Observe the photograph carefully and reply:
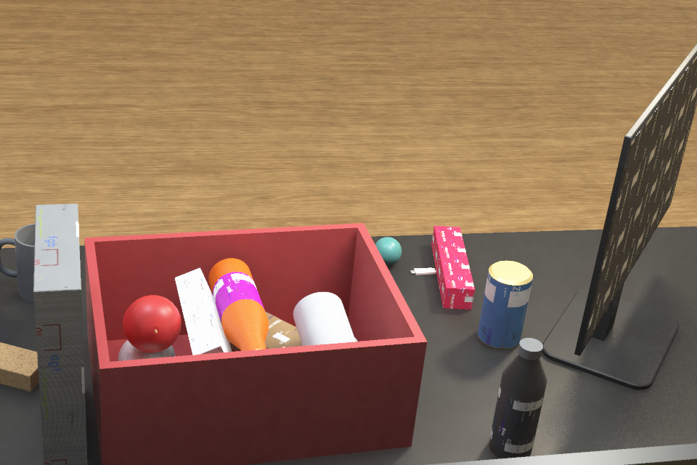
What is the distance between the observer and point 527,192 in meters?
3.501

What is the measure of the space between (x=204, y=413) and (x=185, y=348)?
0.881 ft

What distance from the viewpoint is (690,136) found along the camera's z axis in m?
3.989

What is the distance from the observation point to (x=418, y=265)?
1.890m

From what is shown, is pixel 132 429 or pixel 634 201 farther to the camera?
pixel 634 201

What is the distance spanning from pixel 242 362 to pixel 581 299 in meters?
0.697

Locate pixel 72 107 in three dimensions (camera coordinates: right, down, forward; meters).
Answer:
(-0.921, -0.418, 3.748)

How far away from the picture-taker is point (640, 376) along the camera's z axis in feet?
5.421

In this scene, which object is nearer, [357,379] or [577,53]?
[357,379]

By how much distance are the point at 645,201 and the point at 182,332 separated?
2.275 ft

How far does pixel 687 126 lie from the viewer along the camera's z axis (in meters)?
1.767

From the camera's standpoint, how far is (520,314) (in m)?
1.672

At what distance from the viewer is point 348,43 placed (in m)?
4.497

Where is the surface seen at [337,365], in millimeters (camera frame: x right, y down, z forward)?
(-13, 163, 1385)

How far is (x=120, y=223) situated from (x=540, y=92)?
1.823m

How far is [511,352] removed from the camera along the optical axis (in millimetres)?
1695

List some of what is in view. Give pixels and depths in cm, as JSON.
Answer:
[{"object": "can", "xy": [504, 304], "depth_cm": 165.4}, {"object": "ball", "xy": [389, 250], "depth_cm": 185.0}]

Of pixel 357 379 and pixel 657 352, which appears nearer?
pixel 357 379
